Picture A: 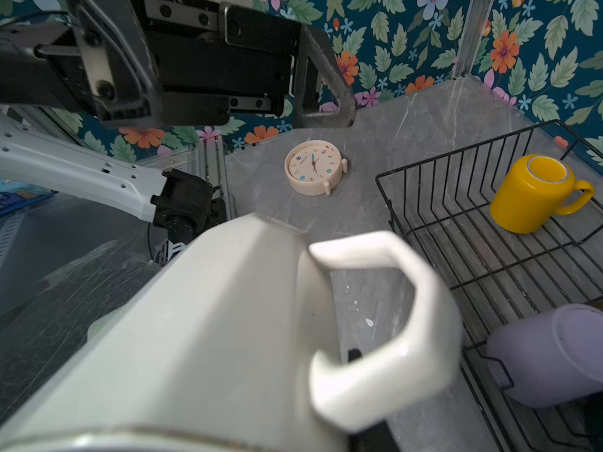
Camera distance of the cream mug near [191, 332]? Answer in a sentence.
The camera is separated from the cream mug near [191, 332] by 0.058 m.
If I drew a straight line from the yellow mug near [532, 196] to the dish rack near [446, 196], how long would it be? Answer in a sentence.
In the real scene, the yellow mug near [532, 196] and the dish rack near [446, 196] are separated by 0.158 m, point to point.
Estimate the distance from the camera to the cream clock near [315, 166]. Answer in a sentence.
The distance from the camera to the cream clock near [315, 166] is 0.549 m.
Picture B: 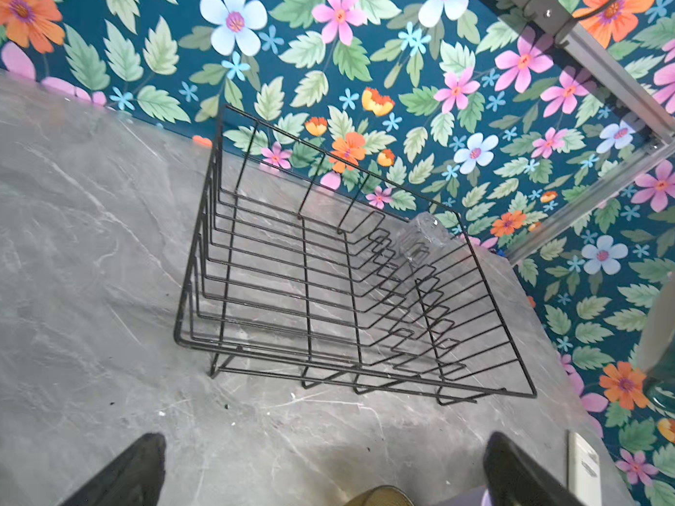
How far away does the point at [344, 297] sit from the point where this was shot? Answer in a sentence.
The photo places the point at [344, 297] at a depth of 0.511 m.
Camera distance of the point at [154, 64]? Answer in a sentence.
The point at [154, 64] is at a depth of 0.485 m.
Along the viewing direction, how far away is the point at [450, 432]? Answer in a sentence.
The point at [450, 432] appears at a camera distance of 0.467 m.
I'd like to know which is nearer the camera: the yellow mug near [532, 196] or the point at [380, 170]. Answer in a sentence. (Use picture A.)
Measured from the camera, the closer of the yellow mug near [532, 196] and the point at [380, 170] is the yellow mug near [532, 196].
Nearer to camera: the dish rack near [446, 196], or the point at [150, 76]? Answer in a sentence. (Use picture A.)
Comparing the dish rack near [446, 196] with the point at [150, 76], the nearer to the camera is the point at [150, 76].
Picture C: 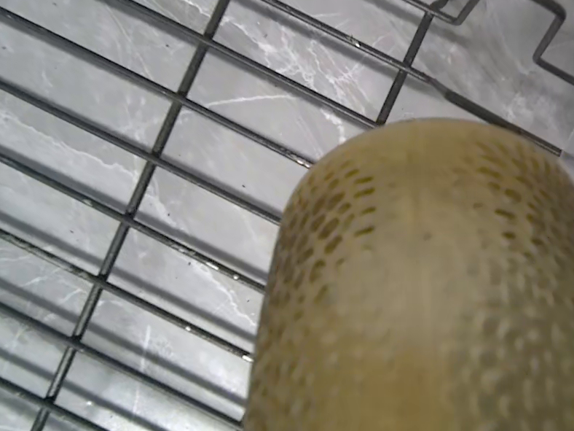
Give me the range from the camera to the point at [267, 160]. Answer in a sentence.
The depth of the point at [267, 160] is 0.230 m.
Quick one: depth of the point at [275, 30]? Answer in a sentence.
The z-distance from the camera to the point at [275, 30] is 0.226 m.
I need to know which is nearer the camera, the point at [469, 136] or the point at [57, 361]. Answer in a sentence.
When the point at [469, 136] and the point at [57, 361] are compared by distance to the camera, the closer is the point at [469, 136].
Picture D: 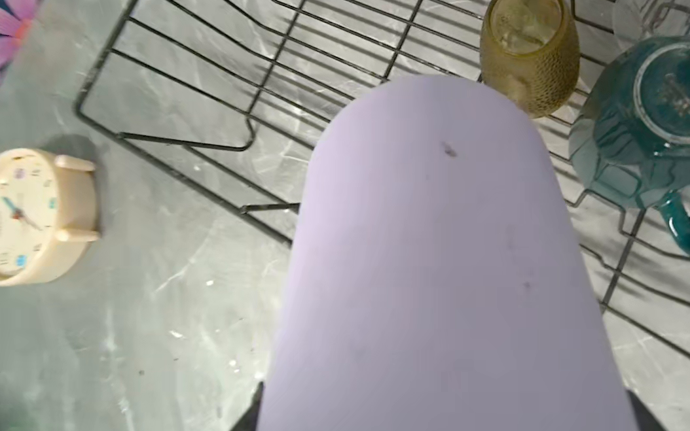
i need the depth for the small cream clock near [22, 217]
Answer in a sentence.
The camera is separated from the small cream clock near [22, 217] by 0.512 m.
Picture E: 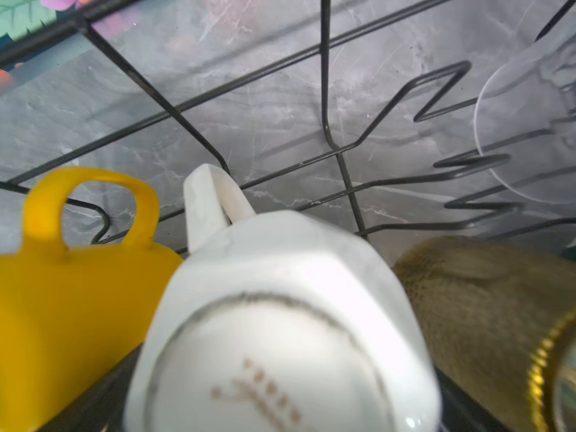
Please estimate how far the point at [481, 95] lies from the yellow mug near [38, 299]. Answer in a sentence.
As the crow flies, the point at [481, 95] to the yellow mug near [38, 299] is 0.255 m.
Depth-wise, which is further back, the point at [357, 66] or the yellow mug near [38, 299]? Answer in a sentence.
Measured from the camera, the farther of the point at [357, 66] and the yellow mug near [38, 299] is the point at [357, 66].
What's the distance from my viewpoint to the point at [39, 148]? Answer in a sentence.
The estimated depth of the point at [39, 148] from the camera is 0.203 m.
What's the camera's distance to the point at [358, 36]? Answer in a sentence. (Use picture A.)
The distance between the lens and the point at [358, 36] is 0.602 m.
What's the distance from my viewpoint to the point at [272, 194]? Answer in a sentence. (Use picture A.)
The point at [272, 194] appears at a camera distance of 0.570 m.
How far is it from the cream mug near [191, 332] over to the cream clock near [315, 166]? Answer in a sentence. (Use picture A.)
The distance of the cream mug near [191, 332] from the cream clock near [315, 166] is about 0.515 m.
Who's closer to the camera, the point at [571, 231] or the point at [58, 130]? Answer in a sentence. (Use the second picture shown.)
Weighing the point at [571, 231] against the point at [58, 130] for camera distance, the nearer is the point at [58, 130].
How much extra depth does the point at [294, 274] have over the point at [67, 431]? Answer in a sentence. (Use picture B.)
Depth-wise, the point at [294, 274] exceeds the point at [67, 431] by 0.228 m.
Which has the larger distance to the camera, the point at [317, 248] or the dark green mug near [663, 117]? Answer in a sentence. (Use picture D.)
Of the two, the point at [317, 248] and the dark green mug near [663, 117], the farther is the dark green mug near [663, 117].
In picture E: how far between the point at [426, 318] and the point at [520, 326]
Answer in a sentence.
distance from the point at [426, 318] to the point at [520, 326] is roughly 0.034 m
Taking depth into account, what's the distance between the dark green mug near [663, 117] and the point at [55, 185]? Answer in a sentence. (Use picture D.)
Taking depth into account, the dark green mug near [663, 117] and the point at [55, 185] are 0.515 m apart.
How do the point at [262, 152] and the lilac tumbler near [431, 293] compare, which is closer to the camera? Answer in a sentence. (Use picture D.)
Between the point at [262, 152] and the lilac tumbler near [431, 293], the one closer to the camera is the lilac tumbler near [431, 293].
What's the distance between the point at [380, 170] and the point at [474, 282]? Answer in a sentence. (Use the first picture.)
From the point at [380, 170] to the point at [474, 282] it is 0.279 m.
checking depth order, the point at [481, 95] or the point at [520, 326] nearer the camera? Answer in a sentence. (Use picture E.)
Weighing the point at [481, 95] against the point at [520, 326] for camera distance, the nearer is the point at [520, 326].
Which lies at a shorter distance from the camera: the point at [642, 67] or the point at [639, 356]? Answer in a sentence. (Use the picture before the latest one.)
Comparing the point at [642, 67] and the point at [639, 356], the smaller distance from the camera belongs to the point at [642, 67].
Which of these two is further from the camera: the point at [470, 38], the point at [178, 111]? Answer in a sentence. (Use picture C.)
When the point at [470, 38] and the point at [178, 111] are compared by camera distance, the farther is the point at [178, 111].
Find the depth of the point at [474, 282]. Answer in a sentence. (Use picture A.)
The z-distance from the camera to the point at [474, 282] is 0.376 m.
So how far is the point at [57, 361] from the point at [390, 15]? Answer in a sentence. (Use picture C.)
The Euclidean distance from the point at [57, 361] to the point at [390, 15] measures 0.206 m.
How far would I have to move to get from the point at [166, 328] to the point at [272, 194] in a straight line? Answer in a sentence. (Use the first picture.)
The vector from the point at [166, 328] to the point at [272, 194] has a length of 0.518 m.
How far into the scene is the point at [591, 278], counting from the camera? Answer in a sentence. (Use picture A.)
The distance from the camera to the point at [591, 278] is 0.333 m.
